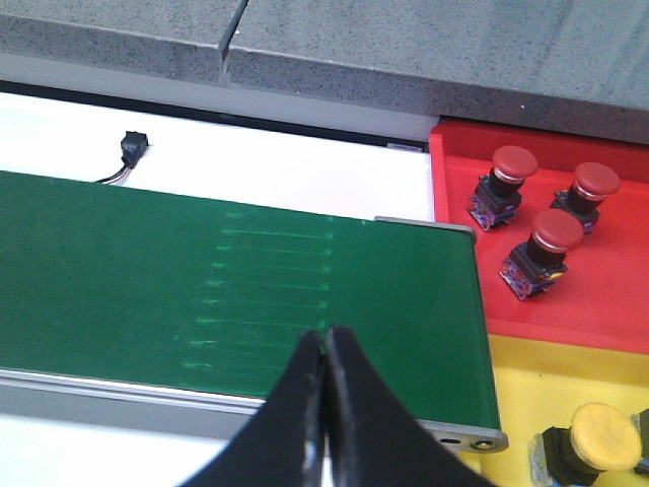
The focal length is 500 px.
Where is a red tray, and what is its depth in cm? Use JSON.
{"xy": [595, 306], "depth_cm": 42.7}
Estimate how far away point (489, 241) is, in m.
0.465
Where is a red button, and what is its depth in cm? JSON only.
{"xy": [595, 178], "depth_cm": 42.2}
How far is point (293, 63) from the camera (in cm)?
47.2
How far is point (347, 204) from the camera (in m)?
0.483
